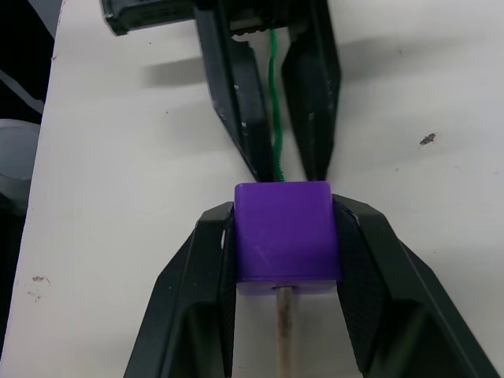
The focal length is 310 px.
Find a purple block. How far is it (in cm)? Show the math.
Pixel: (284, 220)
Edges: (285, 182), (289, 285)
Apparent span = sqrt((289 - 285)**2 + (285 - 182)**2) = 103 px
Actual span ~ 2.8 cm
Distance = focal length * actual span / apparent span = 310 * 2.8 / 103 = 8.4 cm
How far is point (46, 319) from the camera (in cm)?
10.5
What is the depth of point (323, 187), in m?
0.087
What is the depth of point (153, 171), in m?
0.123
